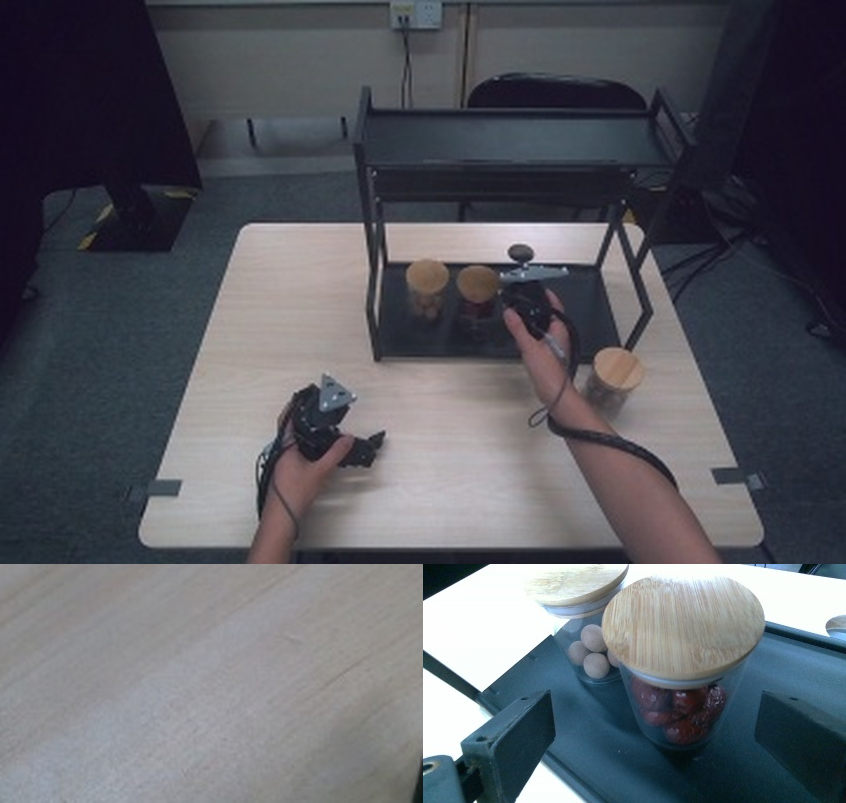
[request] Judge whether the desk located at (x=144, y=613) lies more than 200 mm away from the camera. True or false?
[reply] false
[request] Along the viewing direction, how far away is point (x=151, y=753)? Report lengths in millimetres.
[reply] about 104 mm
[request] Using depth, how far is point (x=214, y=711) from the desk located at (x=144, y=613)? Report lengths in millimetres.
[reply] about 28 mm
[request] what depth is point (x=359, y=753) at
Report lengths in millimetres.
[reply] about 112 mm
[request] Roughly how far is point (x=283, y=584) from point (x=280, y=744) in the actual scene? Report lengths in millimetres.
[reply] about 40 mm
